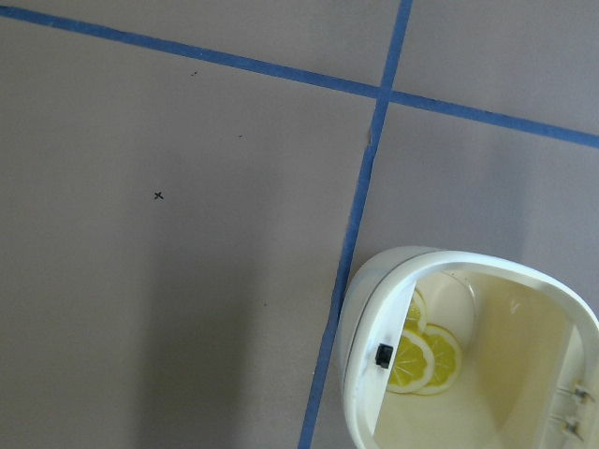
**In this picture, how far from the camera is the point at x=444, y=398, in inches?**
14.2 inches

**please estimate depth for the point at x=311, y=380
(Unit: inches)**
14.6 inches

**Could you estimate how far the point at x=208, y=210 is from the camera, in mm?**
368 millimetres

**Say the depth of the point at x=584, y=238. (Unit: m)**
0.367 metres

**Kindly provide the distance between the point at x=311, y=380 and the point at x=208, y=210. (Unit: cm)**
17.0 centimetres

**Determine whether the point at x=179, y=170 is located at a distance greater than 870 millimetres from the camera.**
No

